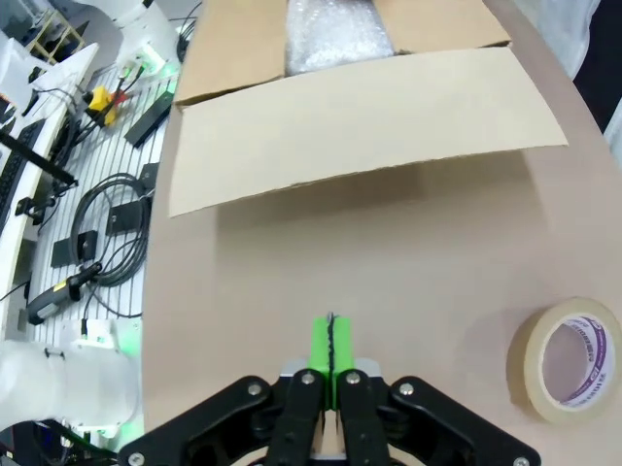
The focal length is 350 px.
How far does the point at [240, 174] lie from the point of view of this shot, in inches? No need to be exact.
It's 11 in away.
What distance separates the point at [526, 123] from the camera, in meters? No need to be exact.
About 0.23 m.
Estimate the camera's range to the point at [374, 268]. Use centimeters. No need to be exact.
Approximately 33 cm.
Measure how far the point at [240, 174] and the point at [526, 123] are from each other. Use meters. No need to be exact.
Just about 0.24 m.
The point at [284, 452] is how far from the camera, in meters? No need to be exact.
It's roughly 0.07 m from the lens.
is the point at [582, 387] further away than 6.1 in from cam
Yes.
